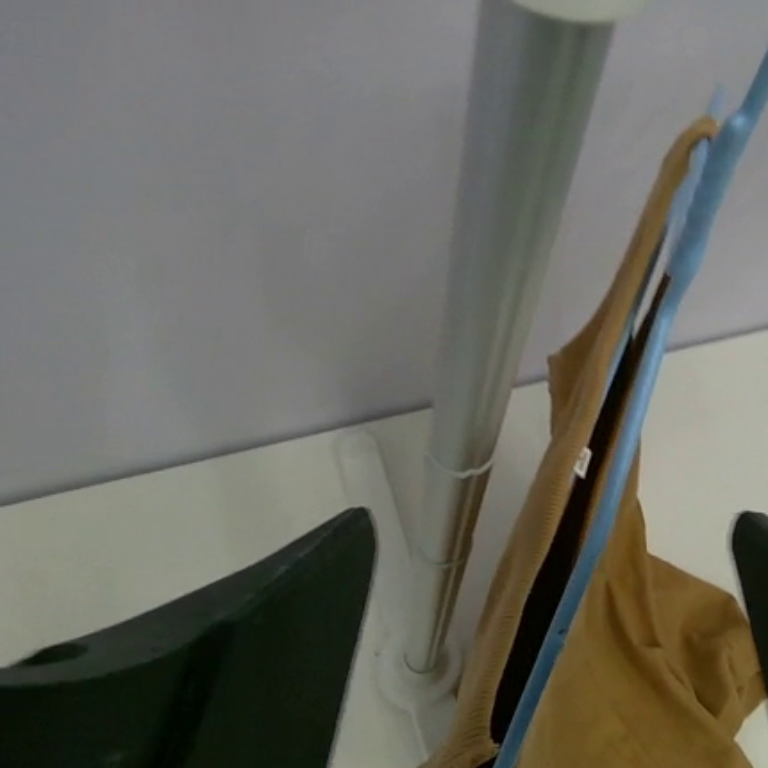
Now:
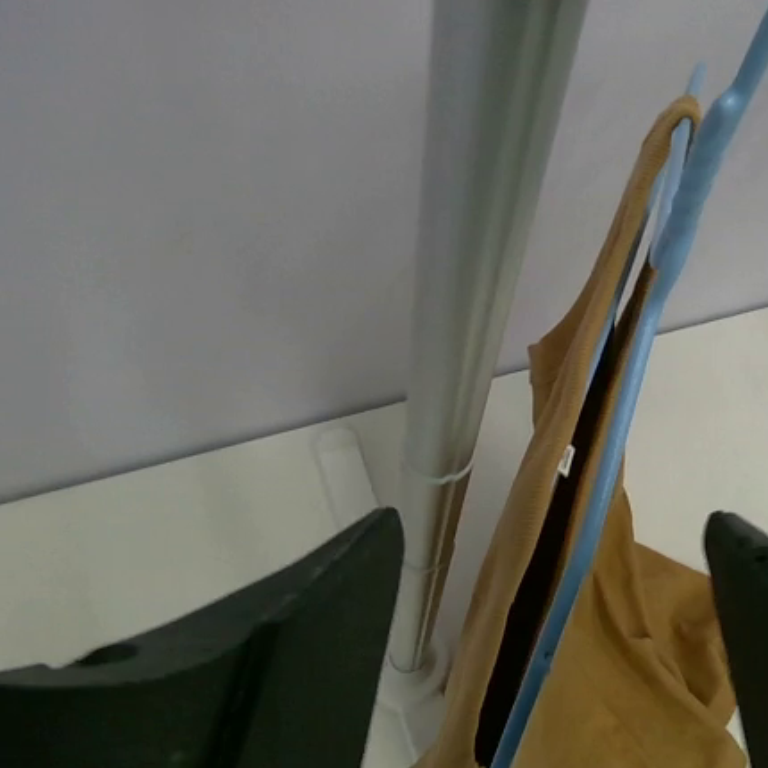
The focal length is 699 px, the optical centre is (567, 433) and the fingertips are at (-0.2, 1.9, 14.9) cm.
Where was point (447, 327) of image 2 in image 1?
[474, 325]
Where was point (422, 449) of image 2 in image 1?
[447, 441]
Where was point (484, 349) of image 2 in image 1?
[509, 347]
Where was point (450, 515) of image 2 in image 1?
[471, 510]
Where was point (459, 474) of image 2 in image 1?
[481, 469]
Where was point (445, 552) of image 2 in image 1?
[464, 548]
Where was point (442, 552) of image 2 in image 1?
[460, 547]
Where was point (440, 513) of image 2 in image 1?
[461, 507]
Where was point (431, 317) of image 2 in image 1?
[460, 315]
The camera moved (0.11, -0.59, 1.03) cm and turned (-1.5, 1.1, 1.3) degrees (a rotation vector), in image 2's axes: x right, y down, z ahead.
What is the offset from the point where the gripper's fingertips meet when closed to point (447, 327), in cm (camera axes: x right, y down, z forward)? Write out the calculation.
In image 1: (474, 325)
Lens distortion: small
Corrected for the turn = (474, 325) rotated by (1.5, -1.1, -1.3) degrees = (457, 308)
Shift in y = 308 - 327 = -19 px
Pixels from centre = 308 - 433 = -125 px
Depth = (focal length * move down - pixels from centre * move ahead) / shift = (699 * (-0.59) - (-125) * 1.03) / (-19) = (-412.41 - (-128.75)) / (-19) = -283.66 / (-19) = 14.9 cm
Right of the camera = (x - centre x) * depth / focal length = (447 - 567) * 14.9 / 699 = -2.6 cm
Down from the camera = (y - centre y) * depth / focal length = (327 - 433) * 14.9 / 699 = -2.3 cm
Offset = (right, down, depth) - fingertips = (-2.6, -2.3, 14.9) - (-0.2, 1.9, 14.9) = (-2.4, -4.2, 0.0) cm
Between the fingers? no
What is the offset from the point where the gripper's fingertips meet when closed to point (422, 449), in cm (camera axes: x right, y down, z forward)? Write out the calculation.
In image 1: (447, 441)
Lens distortion: small
Corrected for the turn = (447, 441) rotated by (1.5, -1.1, -1.3) degrees = (433, 426)
Shift in y = 426 - 449 = -23 px
Pixels from centre = 426 - 433 = -7 px
Depth = (focal length * move down - pixels from centre * move ahead) / shift = (699 * (-0.59) - (-7) * 1.03) / (-23) = (-412.41 - (-7.21)) / (-23) = -405.2 / (-23) = 17.6 cm
Right of the camera = (x - centre x) * depth / focal length = (422 - 567) * 17.6 / 699 = -3.7 cm
Down from the camera = (y - centre y) * depth / focal length = (449 - 433) * 17.6 / 699 = 0.4 cm
Offset = (right, down, depth) - fingertips = (-3.7, 0.4, 17.6) - (-0.2, 1.9, 14.9) = (-3.5, -1.5, 2.7) cm
Between the fingers? no
